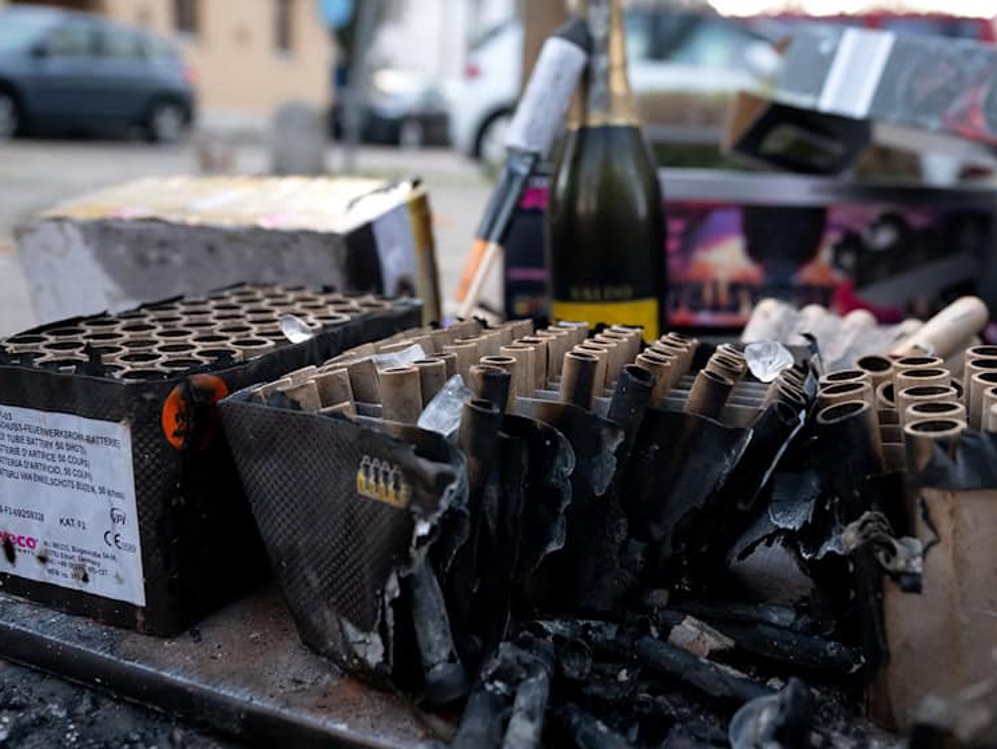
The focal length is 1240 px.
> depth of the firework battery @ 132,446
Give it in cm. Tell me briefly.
55.8 cm or so.
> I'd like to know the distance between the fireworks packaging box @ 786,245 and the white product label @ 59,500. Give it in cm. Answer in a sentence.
That's roughly 68.6 cm.
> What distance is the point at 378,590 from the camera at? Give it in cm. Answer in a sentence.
The point at 378,590 sits about 53.1 cm away.
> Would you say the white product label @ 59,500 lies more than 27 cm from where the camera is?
yes
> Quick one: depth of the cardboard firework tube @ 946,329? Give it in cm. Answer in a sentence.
The camera is 75.0 cm from the cardboard firework tube @ 946,329.
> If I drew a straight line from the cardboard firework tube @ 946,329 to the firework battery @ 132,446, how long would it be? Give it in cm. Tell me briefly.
Close to 47.1 cm.
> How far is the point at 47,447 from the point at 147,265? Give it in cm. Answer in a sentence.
The distance is about 30.6 cm.
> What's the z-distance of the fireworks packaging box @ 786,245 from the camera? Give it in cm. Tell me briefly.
Roughly 108.8 cm.
